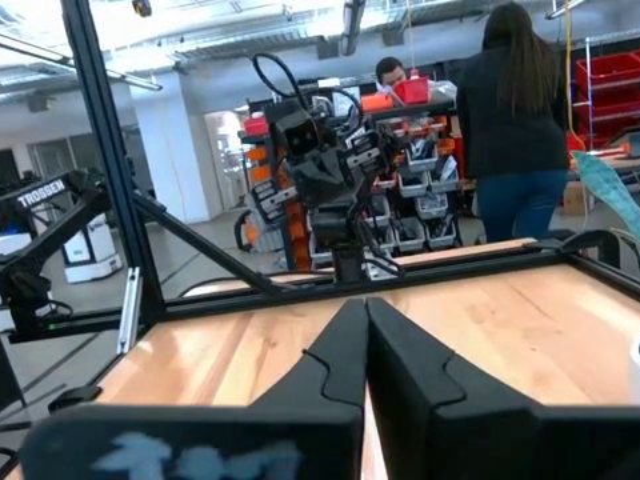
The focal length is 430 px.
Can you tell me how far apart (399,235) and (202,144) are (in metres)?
3.453

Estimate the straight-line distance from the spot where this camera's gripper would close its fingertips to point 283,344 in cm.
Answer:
48.3

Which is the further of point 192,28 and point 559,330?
point 192,28

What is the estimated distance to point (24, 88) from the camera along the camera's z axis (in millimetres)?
4623

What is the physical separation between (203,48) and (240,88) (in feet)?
1.832

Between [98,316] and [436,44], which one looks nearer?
[98,316]

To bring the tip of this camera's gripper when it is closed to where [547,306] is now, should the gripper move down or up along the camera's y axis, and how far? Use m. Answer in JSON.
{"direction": "down", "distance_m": 0.065}

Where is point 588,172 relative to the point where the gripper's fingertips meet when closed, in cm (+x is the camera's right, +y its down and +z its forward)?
(18.5, -6.8, 20.5)

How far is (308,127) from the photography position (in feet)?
1.782

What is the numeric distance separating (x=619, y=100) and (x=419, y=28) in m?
2.162

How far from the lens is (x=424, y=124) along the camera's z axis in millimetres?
2052

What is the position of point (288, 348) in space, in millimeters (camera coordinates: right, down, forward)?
(-40, 140, 557)

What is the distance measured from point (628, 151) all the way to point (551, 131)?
915 millimetres

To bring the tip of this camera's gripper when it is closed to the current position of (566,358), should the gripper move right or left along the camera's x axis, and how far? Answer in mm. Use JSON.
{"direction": "right", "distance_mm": 235}

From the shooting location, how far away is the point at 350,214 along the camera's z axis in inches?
26.76

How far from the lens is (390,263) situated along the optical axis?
28.82 inches

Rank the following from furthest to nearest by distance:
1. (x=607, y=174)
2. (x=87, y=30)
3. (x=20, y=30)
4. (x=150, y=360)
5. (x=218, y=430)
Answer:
1. (x=20, y=30)
2. (x=87, y=30)
3. (x=150, y=360)
4. (x=607, y=174)
5. (x=218, y=430)

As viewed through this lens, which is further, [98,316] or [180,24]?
[180,24]

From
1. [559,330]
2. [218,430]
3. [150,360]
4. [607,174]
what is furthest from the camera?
[150,360]

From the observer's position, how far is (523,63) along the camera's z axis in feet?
4.944

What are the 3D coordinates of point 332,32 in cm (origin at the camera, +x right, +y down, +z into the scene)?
(13.1, -216.5, 451.6)

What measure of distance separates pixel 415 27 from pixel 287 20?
1.352 meters

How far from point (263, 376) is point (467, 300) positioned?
29.9 centimetres

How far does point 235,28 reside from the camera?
449.8 centimetres

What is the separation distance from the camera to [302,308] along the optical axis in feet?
2.242

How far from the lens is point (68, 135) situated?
4788 millimetres

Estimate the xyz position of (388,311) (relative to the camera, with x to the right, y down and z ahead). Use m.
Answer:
(0.015, 0.016, 0.095)
